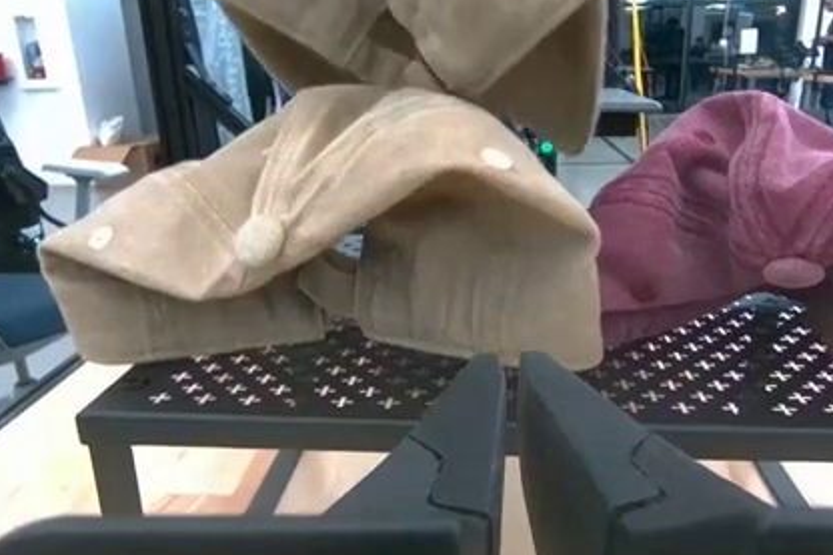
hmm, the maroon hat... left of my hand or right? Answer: right
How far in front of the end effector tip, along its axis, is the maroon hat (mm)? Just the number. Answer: 134
